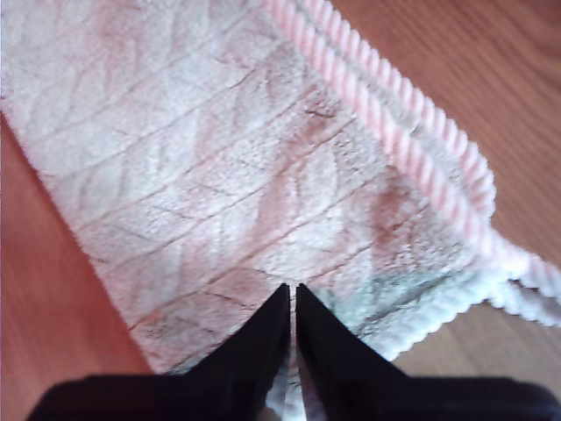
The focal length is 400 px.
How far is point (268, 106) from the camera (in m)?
0.157
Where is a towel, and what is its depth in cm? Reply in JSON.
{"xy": [193, 158], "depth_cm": 15.7}
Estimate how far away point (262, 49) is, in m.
0.160
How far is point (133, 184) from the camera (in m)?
0.158
